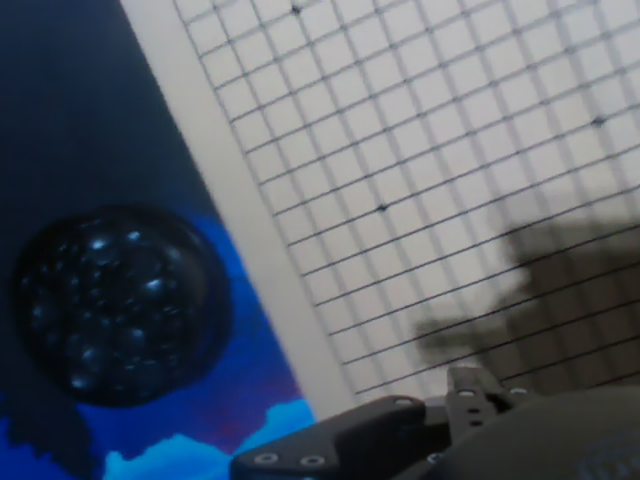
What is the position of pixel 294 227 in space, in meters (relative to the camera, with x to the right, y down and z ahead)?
(-0.017, -0.009, 0.407)

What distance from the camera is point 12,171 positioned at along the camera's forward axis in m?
0.448

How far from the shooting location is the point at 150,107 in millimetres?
416

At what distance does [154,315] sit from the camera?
392mm

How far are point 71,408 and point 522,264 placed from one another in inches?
13.75

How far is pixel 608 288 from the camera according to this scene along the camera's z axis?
0.366 meters

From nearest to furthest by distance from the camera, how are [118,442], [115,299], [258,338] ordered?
[115,299] < [258,338] < [118,442]

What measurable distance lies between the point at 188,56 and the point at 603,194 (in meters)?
0.277

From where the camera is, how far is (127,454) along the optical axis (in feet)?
1.543

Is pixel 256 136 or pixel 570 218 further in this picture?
pixel 256 136

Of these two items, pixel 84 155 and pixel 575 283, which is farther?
pixel 84 155

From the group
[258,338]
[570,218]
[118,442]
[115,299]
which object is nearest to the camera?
[570,218]

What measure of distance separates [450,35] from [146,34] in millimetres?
197

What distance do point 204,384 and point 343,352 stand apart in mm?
107

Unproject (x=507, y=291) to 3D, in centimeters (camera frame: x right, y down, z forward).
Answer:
(12.1, 3.3, 38.1)

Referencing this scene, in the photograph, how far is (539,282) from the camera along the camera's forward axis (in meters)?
0.375

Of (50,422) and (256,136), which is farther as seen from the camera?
(50,422)

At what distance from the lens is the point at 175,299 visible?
0.387 meters

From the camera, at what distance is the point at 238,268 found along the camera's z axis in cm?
42.2

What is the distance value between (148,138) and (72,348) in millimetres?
149

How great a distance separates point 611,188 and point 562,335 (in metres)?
0.098

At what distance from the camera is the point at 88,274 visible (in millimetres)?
403

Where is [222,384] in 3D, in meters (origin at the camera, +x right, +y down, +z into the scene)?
(-0.070, 0.104, 0.441)
